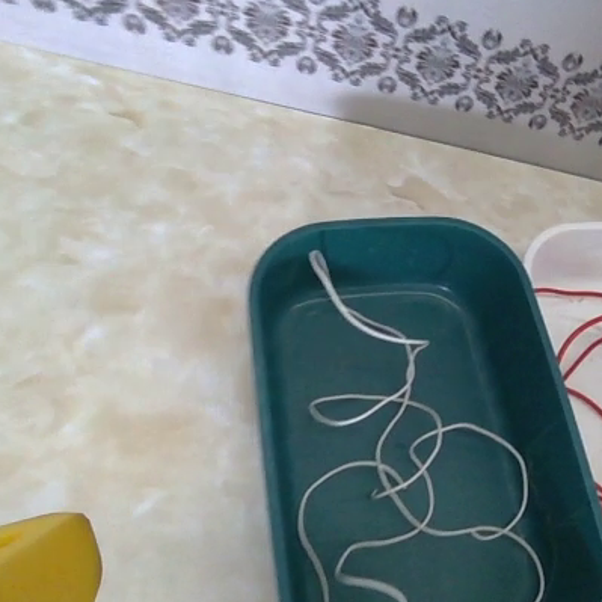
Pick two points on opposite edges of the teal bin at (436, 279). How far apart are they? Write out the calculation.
True size ≈ 16.2 cm
Opposite edges: (266, 470), (576, 433)
Size in pixels = √((576 − 266)² + (470 − 433)²) = 312 px
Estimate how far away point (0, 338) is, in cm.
33.9
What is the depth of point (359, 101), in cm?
45.1
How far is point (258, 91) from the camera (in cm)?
45.0
